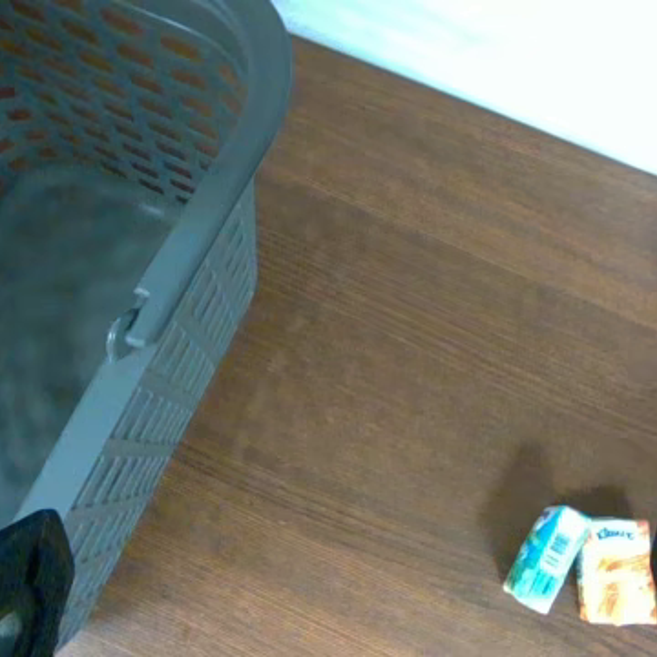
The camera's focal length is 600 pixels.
From the end effector fingertips to the yellow packet located at <617, 592> it is 17.2 inches.
